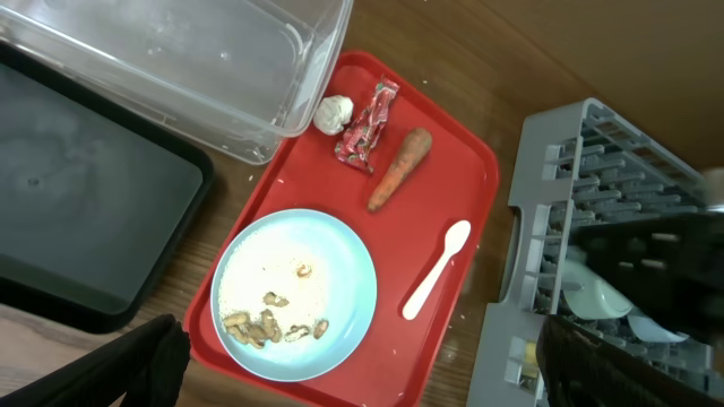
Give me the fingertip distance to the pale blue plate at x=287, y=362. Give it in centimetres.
34 cm
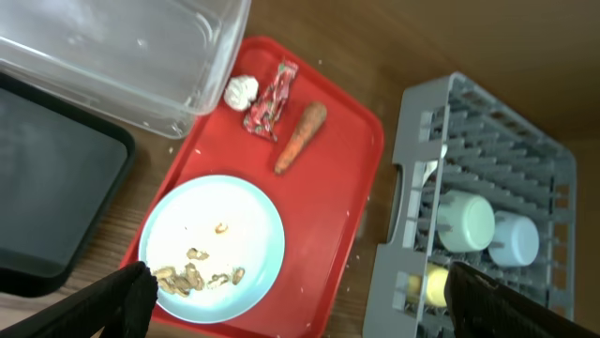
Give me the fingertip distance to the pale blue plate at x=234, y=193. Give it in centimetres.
33 cm
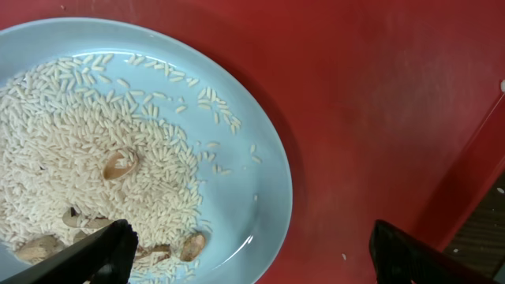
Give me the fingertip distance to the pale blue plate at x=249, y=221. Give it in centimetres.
7 cm
